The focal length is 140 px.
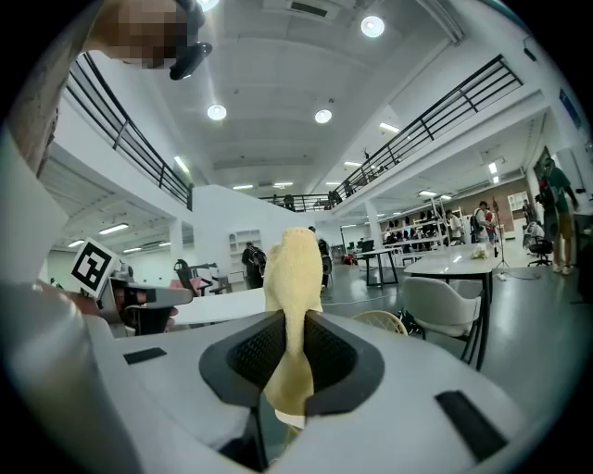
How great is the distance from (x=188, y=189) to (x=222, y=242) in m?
2.043

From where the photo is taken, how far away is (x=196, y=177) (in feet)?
15.768

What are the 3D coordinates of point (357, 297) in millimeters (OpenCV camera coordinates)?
(1120, 1100, 2364)

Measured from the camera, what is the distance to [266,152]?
4.939 metres

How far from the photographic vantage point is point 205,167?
4743 mm

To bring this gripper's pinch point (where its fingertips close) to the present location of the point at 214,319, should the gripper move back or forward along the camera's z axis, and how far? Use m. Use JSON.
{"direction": "forward", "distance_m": 0.519}

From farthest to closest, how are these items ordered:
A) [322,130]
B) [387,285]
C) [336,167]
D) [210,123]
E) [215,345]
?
[336,167]
[322,130]
[210,123]
[387,285]
[215,345]

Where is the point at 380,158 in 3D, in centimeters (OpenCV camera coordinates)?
(267.8, -257.4, 372.9)

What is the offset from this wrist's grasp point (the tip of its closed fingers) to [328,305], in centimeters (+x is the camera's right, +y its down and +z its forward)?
(55.6, 112.6, 216.0)

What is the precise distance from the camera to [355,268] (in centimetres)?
510.6

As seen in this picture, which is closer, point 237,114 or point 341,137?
point 237,114

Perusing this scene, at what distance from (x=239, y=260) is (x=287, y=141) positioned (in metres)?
4.565

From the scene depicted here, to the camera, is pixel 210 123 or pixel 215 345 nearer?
pixel 215 345

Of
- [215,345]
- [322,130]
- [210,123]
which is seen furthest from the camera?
[322,130]

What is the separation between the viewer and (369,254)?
2.652 meters

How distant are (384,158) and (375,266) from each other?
364.1cm

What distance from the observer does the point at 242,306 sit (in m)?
0.796

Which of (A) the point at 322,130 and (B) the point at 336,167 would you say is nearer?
(A) the point at 322,130

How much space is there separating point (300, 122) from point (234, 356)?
5512 millimetres

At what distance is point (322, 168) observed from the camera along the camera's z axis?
6.326m

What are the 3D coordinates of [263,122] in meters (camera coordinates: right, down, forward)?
(-1.068, -3.721, 3.638)

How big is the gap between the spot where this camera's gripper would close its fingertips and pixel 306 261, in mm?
38

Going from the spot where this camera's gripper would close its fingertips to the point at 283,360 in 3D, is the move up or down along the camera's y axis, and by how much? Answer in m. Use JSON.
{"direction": "down", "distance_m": 0.049}

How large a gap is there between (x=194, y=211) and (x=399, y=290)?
540.5 centimetres

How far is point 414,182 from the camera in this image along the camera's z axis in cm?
325.5

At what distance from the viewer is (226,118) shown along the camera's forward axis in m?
3.120

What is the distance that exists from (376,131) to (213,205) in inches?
231.77
